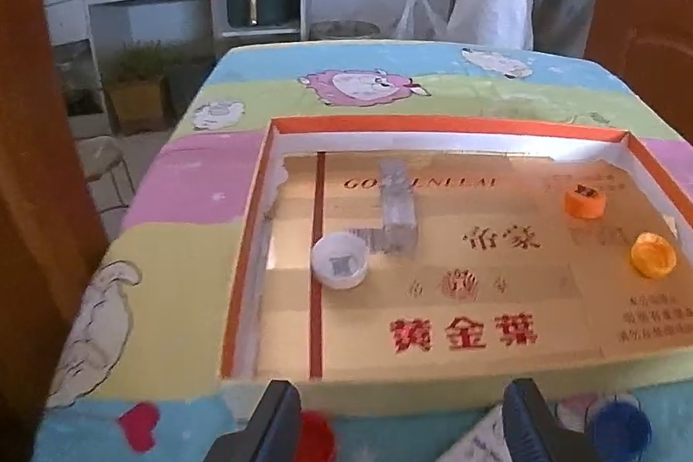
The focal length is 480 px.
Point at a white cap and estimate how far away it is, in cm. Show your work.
Pixel: (340, 260)
Edges: (340, 231), (340, 289)
Apparent span = 289 - 231 = 58 px
Physical span ≈ 3.2 cm
Depth = focal length · physical span / apparent span = 480 · 3.2 / 58 = 26.5 cm
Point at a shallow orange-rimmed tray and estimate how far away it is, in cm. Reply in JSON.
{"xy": [449, 124], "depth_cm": 35.2}
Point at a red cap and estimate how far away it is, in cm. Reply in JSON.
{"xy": [311, 447], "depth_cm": 18.3}
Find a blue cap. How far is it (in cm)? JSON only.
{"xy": [622, 429], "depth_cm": 19.3}
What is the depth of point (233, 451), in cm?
8.6
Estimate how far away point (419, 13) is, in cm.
122.7
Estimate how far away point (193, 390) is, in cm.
20.0
